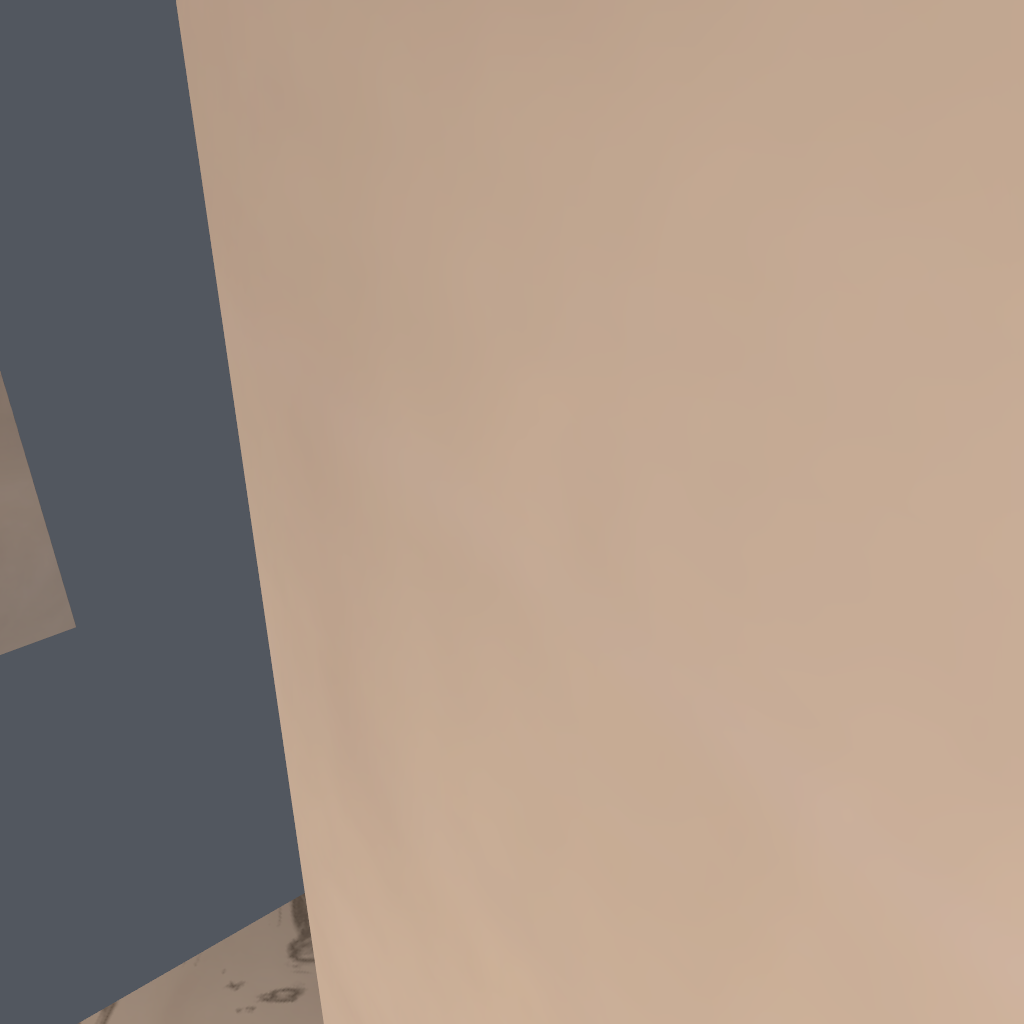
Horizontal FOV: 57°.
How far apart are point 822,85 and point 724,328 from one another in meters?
0.040

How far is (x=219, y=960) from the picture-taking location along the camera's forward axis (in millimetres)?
1959

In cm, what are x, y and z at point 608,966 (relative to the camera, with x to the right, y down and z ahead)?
(2.7, 12.7, 26.4)

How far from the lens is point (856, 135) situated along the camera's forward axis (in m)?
0.126

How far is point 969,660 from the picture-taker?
5.41 inches

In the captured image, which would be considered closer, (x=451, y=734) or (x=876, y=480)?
(x=876, y=480)

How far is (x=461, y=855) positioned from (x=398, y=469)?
0.145m

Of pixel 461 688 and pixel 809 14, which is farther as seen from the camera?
pixel 461 688

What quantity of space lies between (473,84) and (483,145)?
0.011 m

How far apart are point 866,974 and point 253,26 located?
269 mm

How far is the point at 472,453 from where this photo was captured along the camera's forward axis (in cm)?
23.4

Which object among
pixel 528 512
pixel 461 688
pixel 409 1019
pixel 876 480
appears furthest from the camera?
pixel 409 1019

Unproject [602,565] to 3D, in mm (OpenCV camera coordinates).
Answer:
(20, 12, 204)

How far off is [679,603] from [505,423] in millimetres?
60

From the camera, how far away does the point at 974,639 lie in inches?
5.34

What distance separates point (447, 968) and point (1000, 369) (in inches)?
13.50

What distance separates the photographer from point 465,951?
0.357m

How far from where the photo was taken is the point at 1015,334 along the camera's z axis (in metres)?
0.117

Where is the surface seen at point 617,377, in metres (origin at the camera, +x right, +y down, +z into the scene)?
(0.020, -0.026, 0.180)

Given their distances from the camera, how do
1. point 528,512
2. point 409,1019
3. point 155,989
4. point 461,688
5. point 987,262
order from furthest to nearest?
point 155,989 → point 409,1019 → point 461,688 → point 528,512 → point 987,262

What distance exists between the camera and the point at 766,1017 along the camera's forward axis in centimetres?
20.9

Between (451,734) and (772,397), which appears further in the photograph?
(451,734)

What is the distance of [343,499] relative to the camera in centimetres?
31.1
